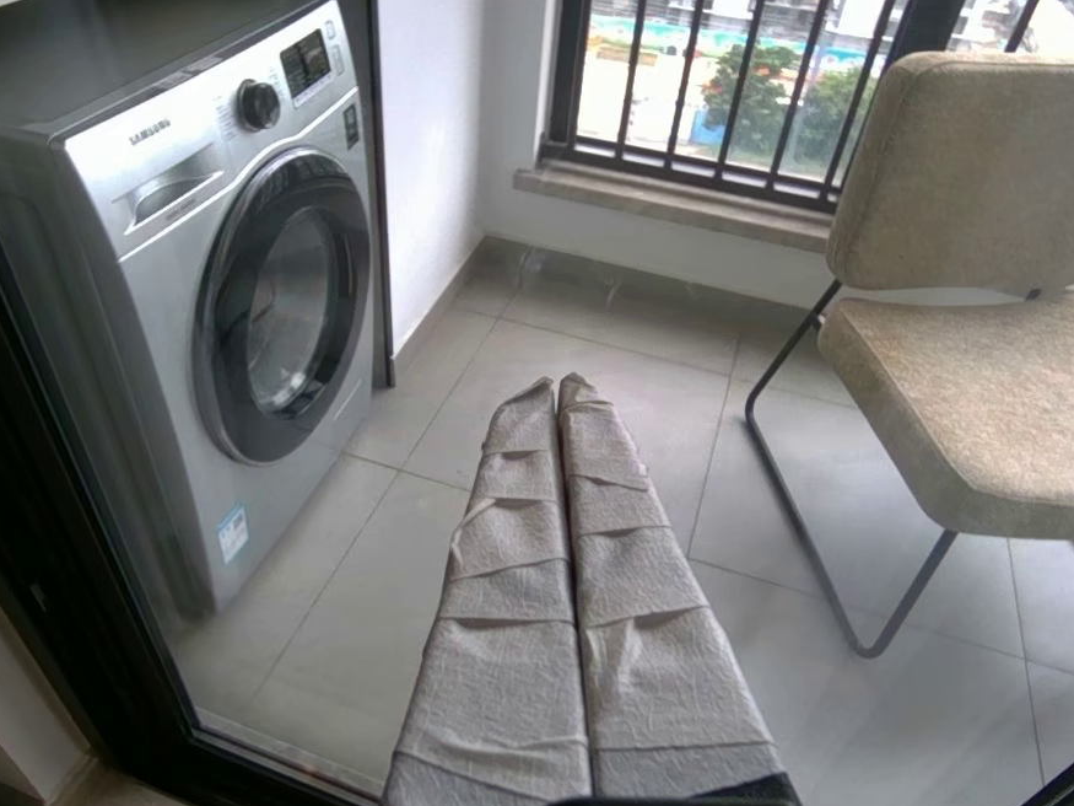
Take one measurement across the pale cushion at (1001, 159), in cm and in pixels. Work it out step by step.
True size ~ 40.4 cm
Opposite edges: (999, 289), (1003, 54)
Size in pixels = sqrt((1003 - 999)**2 + (289 - 54)**2) = 235 px
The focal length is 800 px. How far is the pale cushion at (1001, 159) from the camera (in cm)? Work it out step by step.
Distance = focal length * true size / size in pixels = 800 * 40.4 / 235 = 137.5 cm
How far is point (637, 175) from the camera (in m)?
1.958
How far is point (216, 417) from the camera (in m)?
1.073
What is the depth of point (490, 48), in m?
1.783
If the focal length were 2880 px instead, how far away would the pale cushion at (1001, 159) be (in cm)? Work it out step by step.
Distance = focal length * true size / size in pixels = 2880 * 40.4 / 235 = 495.1 cm
